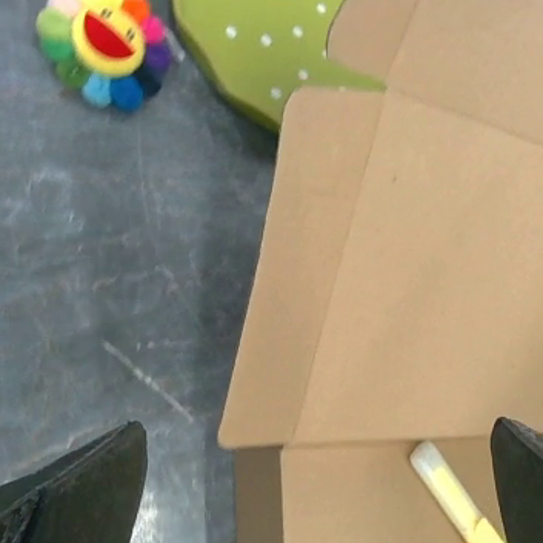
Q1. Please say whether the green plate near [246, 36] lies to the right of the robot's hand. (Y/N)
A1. N.

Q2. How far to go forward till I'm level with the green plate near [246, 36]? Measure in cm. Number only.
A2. 33.6

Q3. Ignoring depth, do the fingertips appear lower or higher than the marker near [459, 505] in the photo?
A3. Higher.

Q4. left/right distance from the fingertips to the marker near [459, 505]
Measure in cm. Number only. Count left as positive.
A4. -10.1

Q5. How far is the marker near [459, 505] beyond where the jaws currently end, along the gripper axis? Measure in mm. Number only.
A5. 114

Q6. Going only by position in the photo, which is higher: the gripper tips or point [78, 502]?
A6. The gripper tips.

